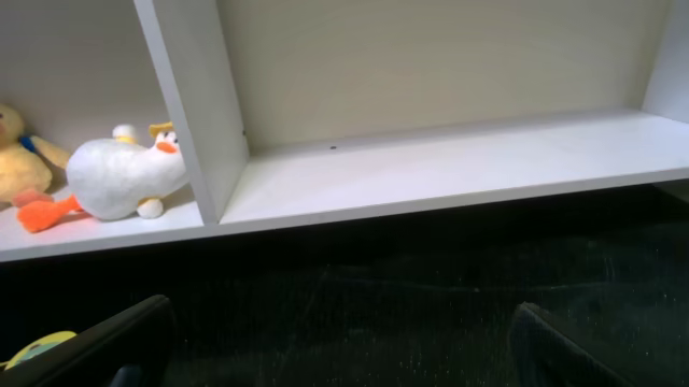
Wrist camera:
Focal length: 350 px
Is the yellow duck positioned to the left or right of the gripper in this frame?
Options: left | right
left
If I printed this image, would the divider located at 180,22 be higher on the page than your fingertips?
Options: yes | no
yes
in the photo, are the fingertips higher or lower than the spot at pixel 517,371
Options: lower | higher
higher
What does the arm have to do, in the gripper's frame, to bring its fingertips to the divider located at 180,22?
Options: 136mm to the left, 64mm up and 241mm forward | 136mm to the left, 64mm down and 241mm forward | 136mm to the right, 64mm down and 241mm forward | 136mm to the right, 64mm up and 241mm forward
136mm to the left, 64mm up and 241mm forward
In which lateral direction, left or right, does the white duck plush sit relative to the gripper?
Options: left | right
left
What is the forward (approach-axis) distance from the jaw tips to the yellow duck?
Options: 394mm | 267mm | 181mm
267mm
